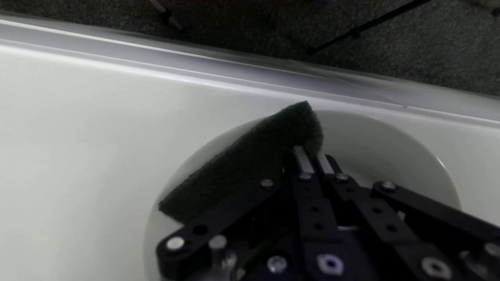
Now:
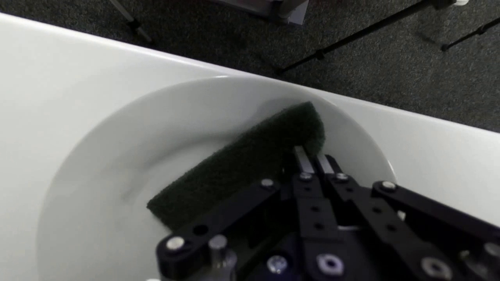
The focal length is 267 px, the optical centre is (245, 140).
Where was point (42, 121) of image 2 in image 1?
[137, 149]
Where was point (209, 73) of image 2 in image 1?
[278, 101]
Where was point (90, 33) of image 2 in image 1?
[123, 26]
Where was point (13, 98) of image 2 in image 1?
[114, 132]
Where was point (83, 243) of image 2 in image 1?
hidden
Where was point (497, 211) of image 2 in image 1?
out of view
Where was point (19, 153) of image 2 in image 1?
[120, 176]
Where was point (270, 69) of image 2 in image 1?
[301, 49]
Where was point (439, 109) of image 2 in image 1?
[486, 81]
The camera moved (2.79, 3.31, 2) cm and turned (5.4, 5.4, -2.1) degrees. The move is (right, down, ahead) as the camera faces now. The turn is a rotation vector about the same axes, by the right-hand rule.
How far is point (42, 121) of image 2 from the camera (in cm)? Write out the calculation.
In image 1: (137, 149)
Lens distortion: small
Without the rotation = (137, 149) rotated by (-5.4, -5.4, 2.1) degrees = (105, 171)
Shift in x = 105 - 42 = 63 px
Pixels from centre = 105 - 245 = -140 px
Depth = (focal length * move right - pixels from centre * move ahead) / shift = (267 * 2.79 - (-140) * 2) / 63 = (744.93 - (-280)) / 63 = 1024.93 / 63 = 16.3 cm
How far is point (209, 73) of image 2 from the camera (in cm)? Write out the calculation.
In image 1: (278, 101)
Lens distortion: small
Without the rotation = (278, 101) rotated by (-5.4, -5.4, 2.1) degrees = (253, 127)
Shift in y = 127 - 73 = 54 px
Pixels from centre = 127 - 140 = -13 px
Depth = (focal length * move down - pixels from centre * move ahead) / shift = (267 * 3.31 - (-13) * 2) / 54 = (883.77 - (-26)) / 54 = 909.77 / 54 = 16.8 cm
